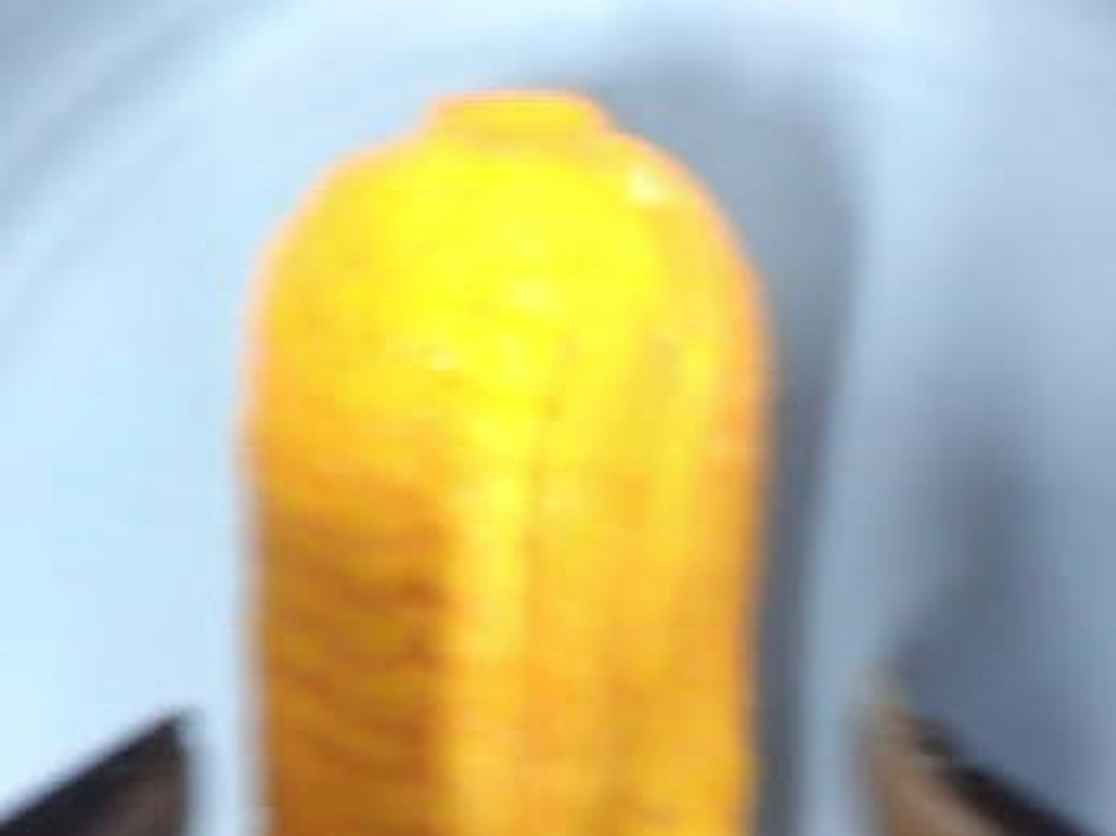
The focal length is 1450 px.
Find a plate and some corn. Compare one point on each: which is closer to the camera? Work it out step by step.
Plate: pixel (1104, 88), depth ≈ 13.3 cm
Corn: pixel (503, 432), depth ≈ 10.8 cm
Compare the depths: 10.8 < 13.3
Closer to the camera: corn
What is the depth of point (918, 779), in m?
0.12
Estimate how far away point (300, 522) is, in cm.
11.5
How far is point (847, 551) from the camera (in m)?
0.14
